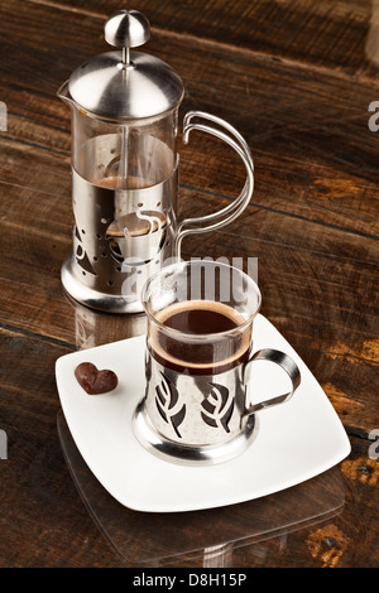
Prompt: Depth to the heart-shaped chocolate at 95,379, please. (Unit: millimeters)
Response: 906 mm

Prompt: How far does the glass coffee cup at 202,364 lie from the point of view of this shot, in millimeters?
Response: 849 mm

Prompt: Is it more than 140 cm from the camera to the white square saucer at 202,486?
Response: no

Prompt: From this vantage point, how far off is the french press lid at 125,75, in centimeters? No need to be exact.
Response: 93 cm

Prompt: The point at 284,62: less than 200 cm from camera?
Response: yes

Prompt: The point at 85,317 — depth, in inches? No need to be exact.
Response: 39 in

